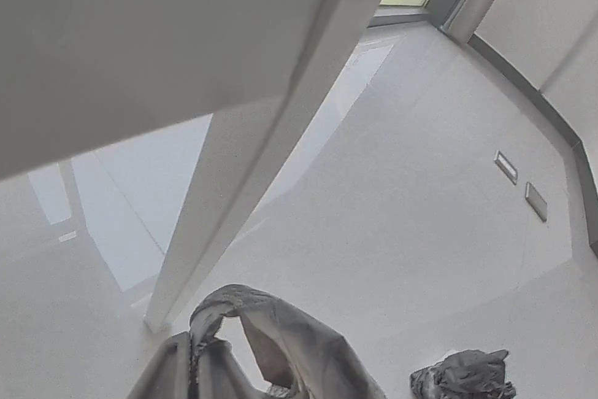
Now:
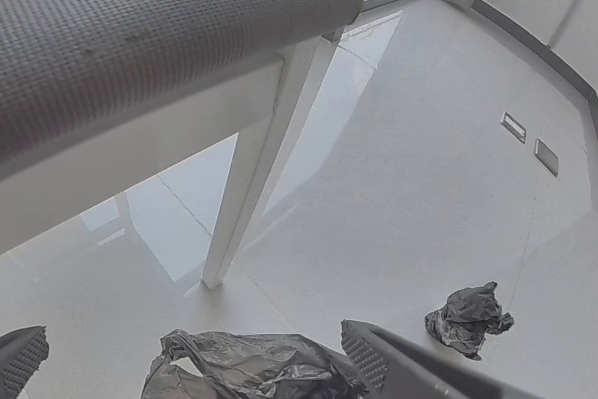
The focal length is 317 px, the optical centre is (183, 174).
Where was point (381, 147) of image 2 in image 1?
[372, 172]
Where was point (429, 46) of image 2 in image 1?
[423, 73]
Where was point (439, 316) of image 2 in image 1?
[430, 377]
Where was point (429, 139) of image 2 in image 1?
[421, 169]
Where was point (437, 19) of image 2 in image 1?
[433, 49]
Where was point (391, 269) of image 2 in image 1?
[375, 315]
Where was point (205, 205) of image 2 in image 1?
[162, 218]
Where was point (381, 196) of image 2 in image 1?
[369, 228]
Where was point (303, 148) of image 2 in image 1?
[286, 162]
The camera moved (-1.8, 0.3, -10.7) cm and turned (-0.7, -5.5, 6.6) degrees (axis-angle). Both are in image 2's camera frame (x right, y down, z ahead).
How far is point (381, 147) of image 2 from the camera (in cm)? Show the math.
Same point in image 1: (372, 172)
Lens distortion: too large to triangulate
Depth ≈ 68.1 cm
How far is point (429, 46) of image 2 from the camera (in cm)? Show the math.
Same point in image 1: (423, 73)
Lens distortion: too large to triangulate
Depth ≈ 105.8 cm
